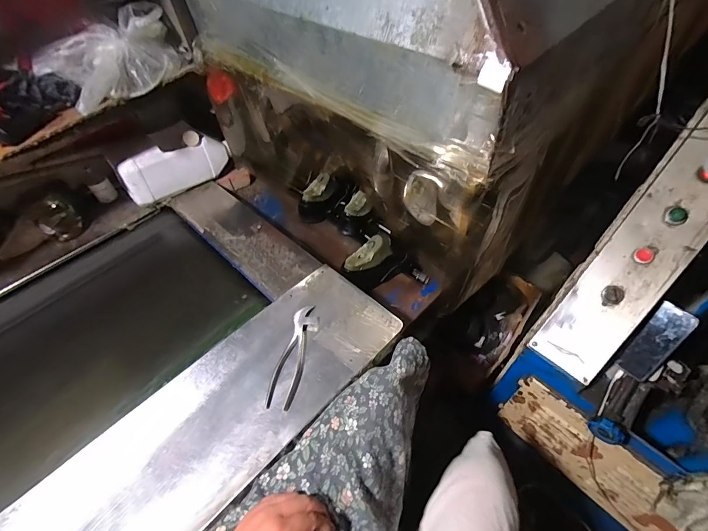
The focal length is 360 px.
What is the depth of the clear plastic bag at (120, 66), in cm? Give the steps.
Opposite edges: (34, 74), (161, 8)
True size ≈ 29.2 cm
Apparent size = sqrt((161 - 34)^2 + (74 - 8)^2) = 143 px
Distance from the camera = focal length * true size / apparent size = 360 * 29.2 / 143 = 73.5 cm
